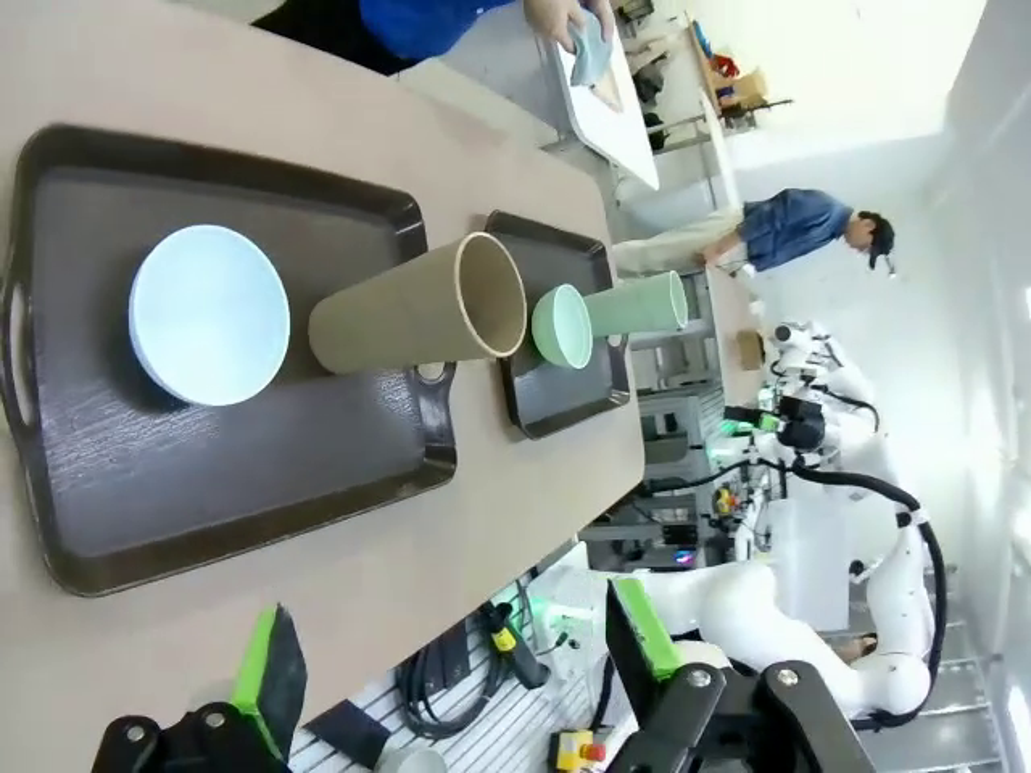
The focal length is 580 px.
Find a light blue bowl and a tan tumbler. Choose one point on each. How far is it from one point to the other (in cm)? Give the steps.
Light blue bowl: at (210, 314), depth ≈ 35.1 cm
Tan tumbler: at (411, 306), depth ≈ 38.1 cm
Gap in the image plane ≈ 13.3 cm
Depth gap = 38.1 - 35.1 = 3.0 cm
Distance = √(gap in the image plane² + depth gap²) = √(13.3² + 3.0²) = 13.6 cm
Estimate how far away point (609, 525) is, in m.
2.587
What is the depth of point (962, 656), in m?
2.875
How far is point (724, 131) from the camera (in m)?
3.854
